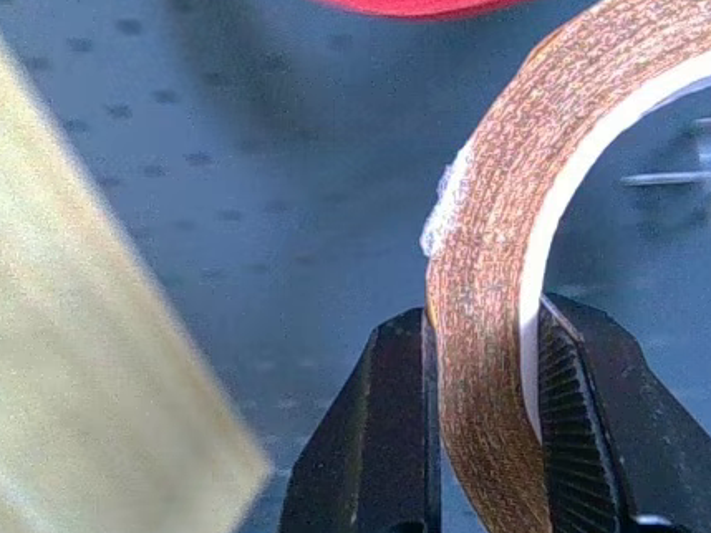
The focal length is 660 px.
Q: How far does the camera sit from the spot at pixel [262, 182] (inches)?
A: I'd estimate 9.9in.
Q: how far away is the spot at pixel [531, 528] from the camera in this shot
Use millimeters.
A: Approximately 92mm.
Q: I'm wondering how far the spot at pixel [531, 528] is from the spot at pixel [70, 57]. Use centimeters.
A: Looks like 23.7cm.
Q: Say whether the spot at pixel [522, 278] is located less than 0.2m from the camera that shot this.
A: yes
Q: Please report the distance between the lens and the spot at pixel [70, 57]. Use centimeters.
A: 25.3cm or so.
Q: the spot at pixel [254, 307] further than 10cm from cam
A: yes
